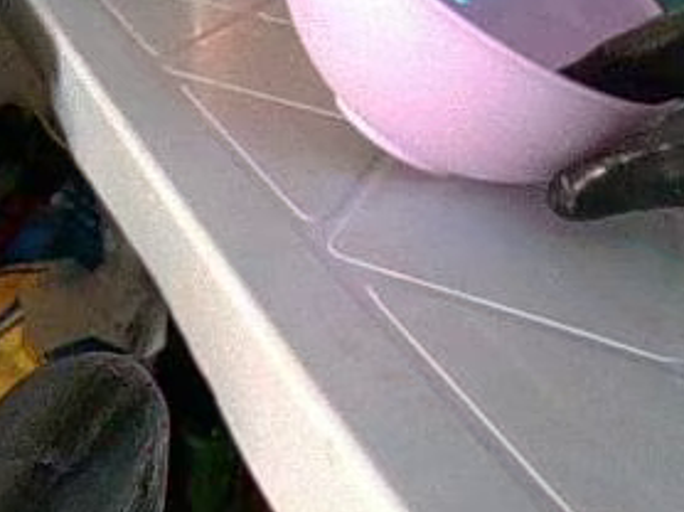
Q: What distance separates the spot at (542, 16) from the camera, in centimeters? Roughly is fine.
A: 37
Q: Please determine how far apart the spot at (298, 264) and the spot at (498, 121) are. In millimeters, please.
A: 69
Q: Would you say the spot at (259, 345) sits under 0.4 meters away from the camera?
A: Yes.
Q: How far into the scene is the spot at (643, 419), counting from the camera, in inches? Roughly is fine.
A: 9
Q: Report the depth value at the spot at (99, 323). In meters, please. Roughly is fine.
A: 0.81
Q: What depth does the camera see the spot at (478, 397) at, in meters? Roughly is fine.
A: 0.22
